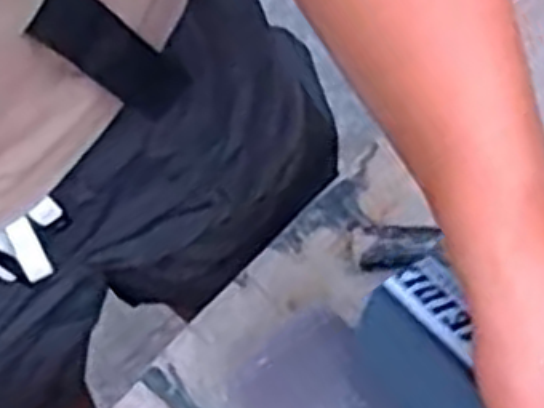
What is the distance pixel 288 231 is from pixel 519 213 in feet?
1.017

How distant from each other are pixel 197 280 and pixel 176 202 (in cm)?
10.2

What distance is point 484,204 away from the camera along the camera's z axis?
387 mm

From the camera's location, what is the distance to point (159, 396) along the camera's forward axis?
66.0cm

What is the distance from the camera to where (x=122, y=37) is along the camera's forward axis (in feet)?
1.717

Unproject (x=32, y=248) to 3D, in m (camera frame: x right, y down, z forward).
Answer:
(-0.134, 0.027, 0.611)

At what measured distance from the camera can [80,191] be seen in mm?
648

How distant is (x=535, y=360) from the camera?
39.0 cm

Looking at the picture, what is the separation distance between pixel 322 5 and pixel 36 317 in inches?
16.71

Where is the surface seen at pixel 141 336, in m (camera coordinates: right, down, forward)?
(-0.169, 0.178, 1.393)

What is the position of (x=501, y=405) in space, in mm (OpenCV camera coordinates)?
(93, 82, 404)

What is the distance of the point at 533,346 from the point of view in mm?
390

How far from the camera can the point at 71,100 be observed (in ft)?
1.828

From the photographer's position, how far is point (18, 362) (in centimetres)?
77.7

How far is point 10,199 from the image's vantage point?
0.576 metres
